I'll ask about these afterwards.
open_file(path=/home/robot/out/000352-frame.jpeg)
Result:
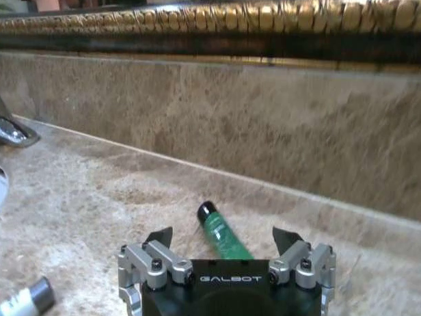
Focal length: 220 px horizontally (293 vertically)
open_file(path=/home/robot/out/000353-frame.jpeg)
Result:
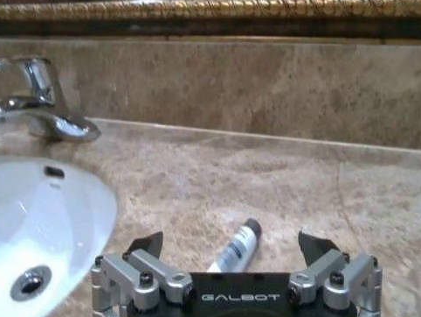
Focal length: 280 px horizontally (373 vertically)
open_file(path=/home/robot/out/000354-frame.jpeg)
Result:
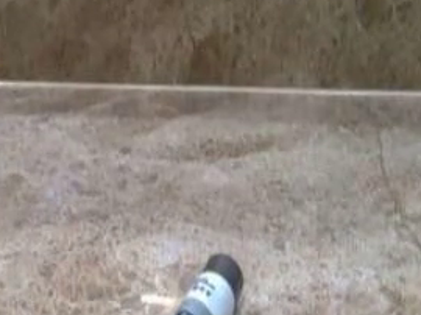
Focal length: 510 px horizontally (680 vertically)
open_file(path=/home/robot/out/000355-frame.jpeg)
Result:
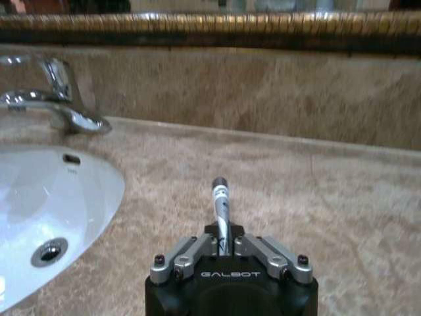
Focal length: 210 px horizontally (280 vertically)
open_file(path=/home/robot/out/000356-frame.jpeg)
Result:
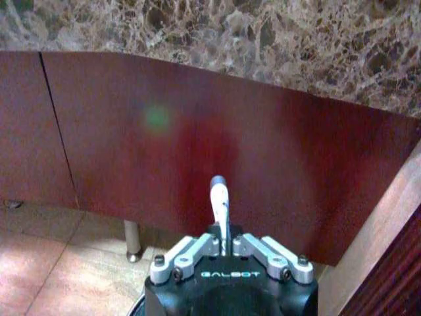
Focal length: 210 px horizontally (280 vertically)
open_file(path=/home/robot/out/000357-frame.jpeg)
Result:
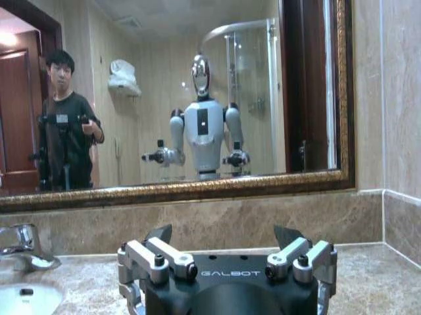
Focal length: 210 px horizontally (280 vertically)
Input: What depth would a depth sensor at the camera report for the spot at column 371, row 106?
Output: 69.4cm
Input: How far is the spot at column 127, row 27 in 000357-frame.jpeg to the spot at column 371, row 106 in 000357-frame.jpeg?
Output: 286.8cm
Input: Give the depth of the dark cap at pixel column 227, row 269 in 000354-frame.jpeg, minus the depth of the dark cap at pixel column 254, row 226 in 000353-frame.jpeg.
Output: -5.2cm
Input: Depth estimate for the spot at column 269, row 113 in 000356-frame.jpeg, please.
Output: 44.2cm
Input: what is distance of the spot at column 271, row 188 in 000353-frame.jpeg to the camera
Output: 39.1cm
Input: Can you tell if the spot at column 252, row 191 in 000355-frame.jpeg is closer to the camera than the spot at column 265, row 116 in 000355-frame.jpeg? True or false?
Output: true
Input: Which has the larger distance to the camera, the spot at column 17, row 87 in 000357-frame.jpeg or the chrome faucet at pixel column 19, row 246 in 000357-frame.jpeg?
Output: the spot at column 17, row 87 in 000357-frame.jpeg
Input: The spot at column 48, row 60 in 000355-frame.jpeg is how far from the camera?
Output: 40.6cm
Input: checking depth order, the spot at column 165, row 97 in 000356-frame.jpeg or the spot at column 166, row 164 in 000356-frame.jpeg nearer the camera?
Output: the spot at column 165, row 97 in 000356-frame.jpeg
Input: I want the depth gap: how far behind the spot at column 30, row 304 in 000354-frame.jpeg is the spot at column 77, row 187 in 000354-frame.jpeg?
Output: 8.2cm
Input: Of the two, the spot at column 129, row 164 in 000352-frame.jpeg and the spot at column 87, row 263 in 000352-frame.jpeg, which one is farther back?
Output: the spot at column 129, row 164 in 000352-frame.jpeg
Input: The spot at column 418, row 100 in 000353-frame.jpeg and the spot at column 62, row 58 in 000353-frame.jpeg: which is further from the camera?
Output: the spot at column 62, row 58 in 000353-frame.jpeg
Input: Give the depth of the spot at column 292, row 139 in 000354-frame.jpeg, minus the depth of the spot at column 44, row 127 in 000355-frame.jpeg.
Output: -10.1cm
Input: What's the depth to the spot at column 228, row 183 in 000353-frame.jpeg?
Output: 40.5cm
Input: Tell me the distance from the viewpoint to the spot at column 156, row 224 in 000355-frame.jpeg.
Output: 26.2cm
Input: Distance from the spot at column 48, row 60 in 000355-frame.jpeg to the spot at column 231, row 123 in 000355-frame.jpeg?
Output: 36.9cm
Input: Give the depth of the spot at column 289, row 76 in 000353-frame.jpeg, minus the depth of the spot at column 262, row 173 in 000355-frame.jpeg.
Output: 11.0cm
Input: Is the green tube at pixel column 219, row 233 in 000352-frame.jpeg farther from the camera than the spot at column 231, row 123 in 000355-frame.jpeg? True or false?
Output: false
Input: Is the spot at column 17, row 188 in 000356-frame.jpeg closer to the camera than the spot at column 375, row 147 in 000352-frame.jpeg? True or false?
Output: false
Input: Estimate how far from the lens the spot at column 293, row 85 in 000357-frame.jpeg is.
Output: 176.7cm
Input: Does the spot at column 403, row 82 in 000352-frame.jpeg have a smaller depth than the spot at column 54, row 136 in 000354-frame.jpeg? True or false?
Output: true
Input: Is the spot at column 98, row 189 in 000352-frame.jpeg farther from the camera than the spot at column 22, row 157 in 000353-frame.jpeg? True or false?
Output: false
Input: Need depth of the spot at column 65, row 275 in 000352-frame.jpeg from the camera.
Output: 24.0cm
